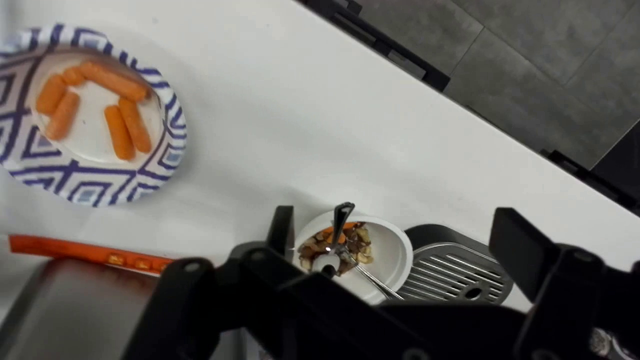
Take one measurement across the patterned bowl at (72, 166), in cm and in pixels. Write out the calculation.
True size ~ 14.9 cm
Edges: (93, 30), (93, 206)
Apparent size = 206 - 30 = 176 px
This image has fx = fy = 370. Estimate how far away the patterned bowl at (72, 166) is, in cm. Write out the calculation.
Distance = focal length * true size / apparent size = 370 * 14.9 / 176 = 31.3 cm
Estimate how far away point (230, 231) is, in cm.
42.5
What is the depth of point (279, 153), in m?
0.381
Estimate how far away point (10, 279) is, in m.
0.404
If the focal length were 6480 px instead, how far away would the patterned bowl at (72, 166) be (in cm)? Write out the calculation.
Distance = focal length * true size / apparent size = 6480 * 14.9 / 176 = 548.6 cm
